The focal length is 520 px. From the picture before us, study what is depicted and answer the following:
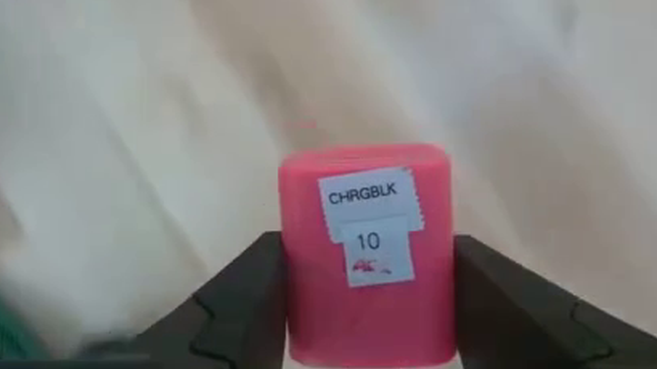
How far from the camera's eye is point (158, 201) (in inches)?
6.62

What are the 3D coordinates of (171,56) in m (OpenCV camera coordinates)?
(-0.051, -0.041, 0.167)

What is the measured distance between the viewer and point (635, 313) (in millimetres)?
156

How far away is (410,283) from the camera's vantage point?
9.1 cm

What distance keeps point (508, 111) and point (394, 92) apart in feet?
0.114

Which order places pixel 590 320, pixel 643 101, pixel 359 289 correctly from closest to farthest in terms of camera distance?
pixel 590 320, pixel 359 289, pixel 643 101

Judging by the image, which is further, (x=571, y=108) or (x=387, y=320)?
(x=571, y=108)

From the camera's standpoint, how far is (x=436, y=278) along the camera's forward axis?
9.1 centimetres

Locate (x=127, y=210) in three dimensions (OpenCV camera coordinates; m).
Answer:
(-0.065, 0.009, 0.169)

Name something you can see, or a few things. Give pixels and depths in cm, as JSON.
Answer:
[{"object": "table", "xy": [574, 16], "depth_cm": 15.5}]

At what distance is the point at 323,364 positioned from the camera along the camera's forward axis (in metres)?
0.096

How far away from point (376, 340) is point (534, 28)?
0.112 metres

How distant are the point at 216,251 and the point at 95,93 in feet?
0.215

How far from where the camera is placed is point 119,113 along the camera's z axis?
0.553ft

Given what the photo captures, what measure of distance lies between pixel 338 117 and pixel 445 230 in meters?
0.079

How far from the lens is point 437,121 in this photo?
16.0 cm

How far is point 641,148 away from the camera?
15.5cm

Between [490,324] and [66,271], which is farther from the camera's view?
[66,271]
